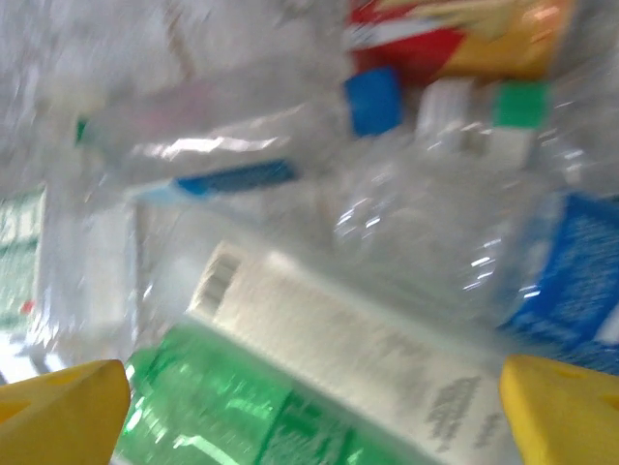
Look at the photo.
In which direction and by how much should the end effector translate sideways to align with the green bottle at (242,416)? (in mm) No need to be exact. Tell me briefly.

Estimate: 29 millimetres left.

Tell me whether the jaws would still fall short of the white-labelled bottle at (358,349) once pushed 90 millimetres along their axis.

No.

is the white-labelled bottle at (358,349) on the gripper's right side

Yes.

